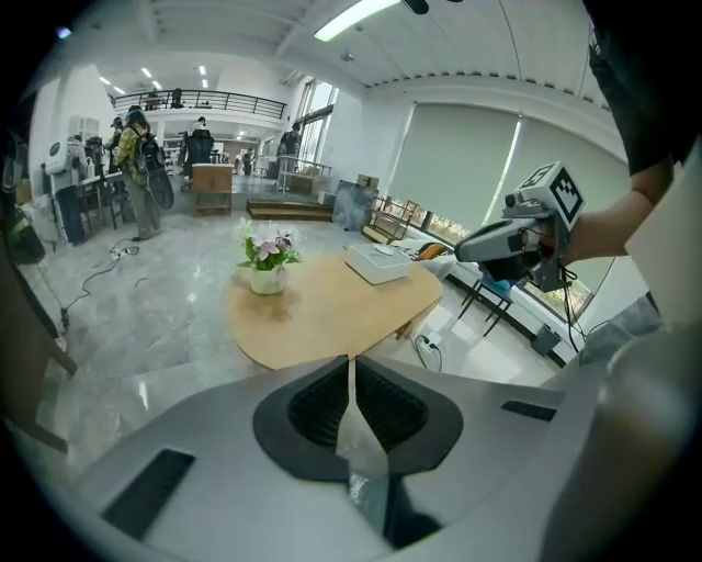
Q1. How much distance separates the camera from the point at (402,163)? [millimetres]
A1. Approximately 2494 millimetres.

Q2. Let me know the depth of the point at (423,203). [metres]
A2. Looks like 2.413 metres.

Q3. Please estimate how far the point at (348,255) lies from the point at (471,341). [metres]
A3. Just about 1.321 metres.

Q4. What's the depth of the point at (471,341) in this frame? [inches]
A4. Maybe 47.3 inches.

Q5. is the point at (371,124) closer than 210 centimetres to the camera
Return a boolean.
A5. false

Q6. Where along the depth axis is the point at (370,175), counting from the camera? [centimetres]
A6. 290.6 centimetres from the camera.

